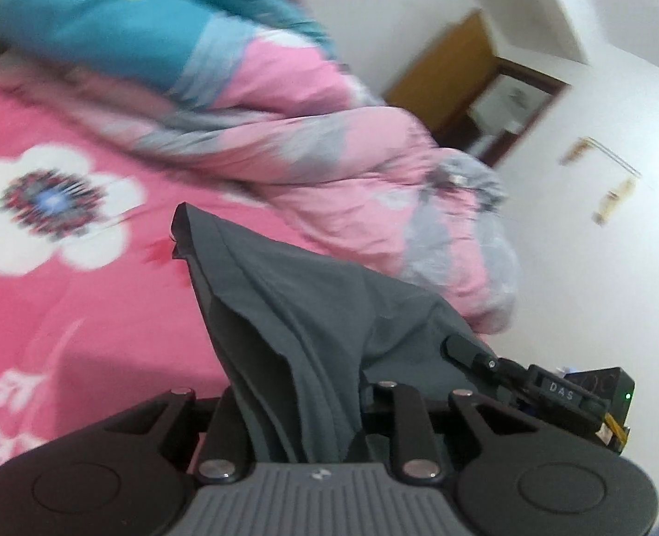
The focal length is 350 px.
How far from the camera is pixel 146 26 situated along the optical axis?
35.6 centimetres

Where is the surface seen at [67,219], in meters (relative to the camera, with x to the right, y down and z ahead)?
(-0.286, -0.059, 0.299)

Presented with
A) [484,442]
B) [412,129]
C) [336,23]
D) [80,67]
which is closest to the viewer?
[484,442]

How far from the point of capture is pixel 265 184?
66.4cm

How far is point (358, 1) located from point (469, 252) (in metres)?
2.054

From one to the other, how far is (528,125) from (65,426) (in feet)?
8.657

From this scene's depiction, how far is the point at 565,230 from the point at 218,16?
1.913 m

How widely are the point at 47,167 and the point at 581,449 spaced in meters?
0.515

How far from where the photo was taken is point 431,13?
198.4 centimetres

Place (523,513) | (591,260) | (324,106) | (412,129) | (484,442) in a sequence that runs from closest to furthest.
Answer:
1. (523,513)
2. (484,442)
3. (324,106)
4. (412,129)
5. (591,260)

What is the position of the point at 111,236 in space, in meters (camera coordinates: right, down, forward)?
(-0.245, -0.039, 0.335)

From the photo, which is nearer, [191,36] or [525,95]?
[191,36]

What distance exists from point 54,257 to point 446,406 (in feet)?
1.140

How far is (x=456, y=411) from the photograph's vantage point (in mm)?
84

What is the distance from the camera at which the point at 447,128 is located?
272.6 cm

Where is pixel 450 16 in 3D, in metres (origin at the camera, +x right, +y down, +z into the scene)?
(0.923, -1.924, 2.013)

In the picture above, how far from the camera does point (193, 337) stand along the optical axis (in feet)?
1.072

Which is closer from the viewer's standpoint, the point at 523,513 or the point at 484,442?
the point at 523,513

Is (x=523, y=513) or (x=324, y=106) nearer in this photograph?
(x=523, y=513)

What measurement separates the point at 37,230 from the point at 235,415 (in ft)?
1.100

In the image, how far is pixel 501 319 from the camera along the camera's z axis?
0.961m

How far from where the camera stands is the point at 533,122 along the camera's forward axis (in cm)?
195.1

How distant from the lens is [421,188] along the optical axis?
924 millimetres
